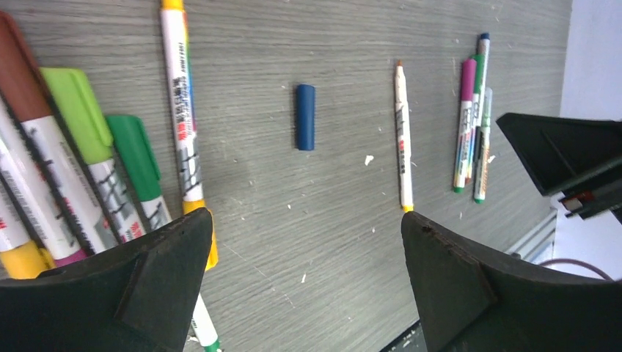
the blue cap at (x=305, y=91) vs the pen at (x=67, y=81) gripper proximity ... blue cap
